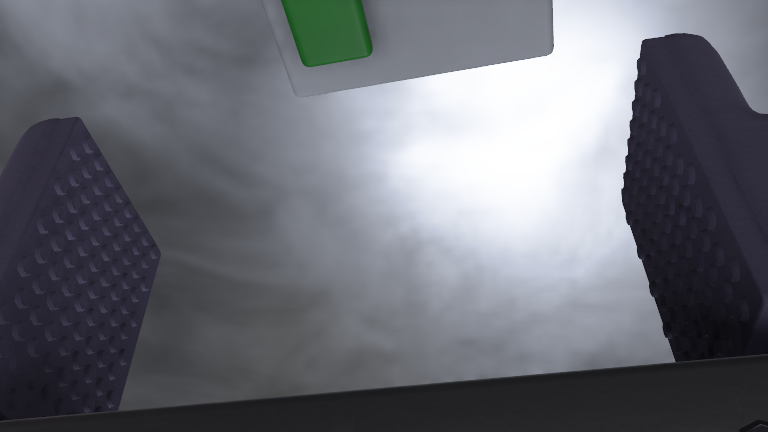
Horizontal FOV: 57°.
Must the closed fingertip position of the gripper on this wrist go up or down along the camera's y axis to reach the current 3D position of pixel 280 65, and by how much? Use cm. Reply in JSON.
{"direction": "up", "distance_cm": 3.1}

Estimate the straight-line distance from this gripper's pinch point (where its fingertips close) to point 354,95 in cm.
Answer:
7.5

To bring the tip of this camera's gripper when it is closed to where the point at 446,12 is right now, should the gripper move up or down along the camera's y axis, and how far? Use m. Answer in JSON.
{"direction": "up", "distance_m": 0.038}

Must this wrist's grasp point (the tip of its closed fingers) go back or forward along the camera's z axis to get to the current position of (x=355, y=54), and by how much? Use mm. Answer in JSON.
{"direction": "forward", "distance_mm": 39}

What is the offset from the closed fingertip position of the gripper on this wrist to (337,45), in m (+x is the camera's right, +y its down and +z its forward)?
(-0.008, -0.030, 0.037)

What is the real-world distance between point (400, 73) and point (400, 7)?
1.9 centimetres

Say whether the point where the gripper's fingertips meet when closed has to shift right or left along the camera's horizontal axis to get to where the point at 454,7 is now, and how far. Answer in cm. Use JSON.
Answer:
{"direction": "right", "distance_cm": 2.0}

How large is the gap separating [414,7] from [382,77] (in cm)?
2.1

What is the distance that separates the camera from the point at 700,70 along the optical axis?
103 millimetres

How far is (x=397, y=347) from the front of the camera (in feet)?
0.98

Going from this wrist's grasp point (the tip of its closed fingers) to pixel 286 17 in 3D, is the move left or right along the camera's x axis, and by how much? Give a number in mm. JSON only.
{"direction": "left", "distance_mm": 20}

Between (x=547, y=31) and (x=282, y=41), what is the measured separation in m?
0.07

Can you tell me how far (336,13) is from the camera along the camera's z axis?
0.530ft

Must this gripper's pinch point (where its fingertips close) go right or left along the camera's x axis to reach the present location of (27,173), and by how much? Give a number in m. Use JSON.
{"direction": "left", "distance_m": 0.054}

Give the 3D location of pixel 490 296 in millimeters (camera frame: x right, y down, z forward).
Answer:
(41, 31, 272)

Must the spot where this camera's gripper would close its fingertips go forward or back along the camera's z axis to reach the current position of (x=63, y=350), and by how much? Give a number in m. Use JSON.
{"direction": "back", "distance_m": 0.022}

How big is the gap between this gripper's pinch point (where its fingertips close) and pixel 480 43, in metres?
0.06

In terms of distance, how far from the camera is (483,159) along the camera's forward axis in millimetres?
220

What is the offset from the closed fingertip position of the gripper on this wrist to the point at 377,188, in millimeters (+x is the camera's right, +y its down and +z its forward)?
(1, 1, 98)

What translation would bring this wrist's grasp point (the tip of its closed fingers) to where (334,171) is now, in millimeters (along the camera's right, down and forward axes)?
(-13, -4, 92)
